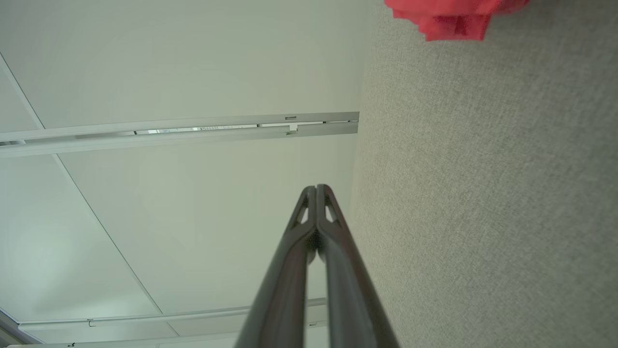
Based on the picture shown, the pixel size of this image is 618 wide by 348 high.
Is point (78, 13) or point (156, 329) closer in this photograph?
point (78, 13)

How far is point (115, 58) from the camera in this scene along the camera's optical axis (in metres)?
0.622

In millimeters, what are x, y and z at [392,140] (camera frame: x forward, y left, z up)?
(276, -99, 37)

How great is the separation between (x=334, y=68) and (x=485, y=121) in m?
0.620

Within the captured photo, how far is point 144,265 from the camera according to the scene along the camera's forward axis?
3.407 feet

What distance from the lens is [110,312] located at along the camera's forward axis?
118.6cm

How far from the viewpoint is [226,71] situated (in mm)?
678

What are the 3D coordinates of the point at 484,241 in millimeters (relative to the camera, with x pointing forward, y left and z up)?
(155, -118, -46)

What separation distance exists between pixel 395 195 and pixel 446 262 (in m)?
0.095

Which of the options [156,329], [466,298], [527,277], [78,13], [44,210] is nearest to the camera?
[527,277]

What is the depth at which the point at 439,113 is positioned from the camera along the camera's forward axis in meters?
0.193

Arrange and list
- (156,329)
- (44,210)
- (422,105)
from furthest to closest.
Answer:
(156,329) > (44,210) > (422,105)

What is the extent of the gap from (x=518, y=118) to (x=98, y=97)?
91.1cm

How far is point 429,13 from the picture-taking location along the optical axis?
10.5 centimetres

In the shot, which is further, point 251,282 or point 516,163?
point 251,282

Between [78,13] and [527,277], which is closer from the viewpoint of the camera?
[527,277]

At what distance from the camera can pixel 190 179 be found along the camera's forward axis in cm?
83.1

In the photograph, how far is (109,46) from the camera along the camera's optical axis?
606 millimetres

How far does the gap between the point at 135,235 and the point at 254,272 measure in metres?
0.519

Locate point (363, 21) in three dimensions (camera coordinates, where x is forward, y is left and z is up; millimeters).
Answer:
(641, -155, 409)

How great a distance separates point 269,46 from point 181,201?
0.617 m

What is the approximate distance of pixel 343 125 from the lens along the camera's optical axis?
31.24 inches

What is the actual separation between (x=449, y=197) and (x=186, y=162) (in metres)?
0.800
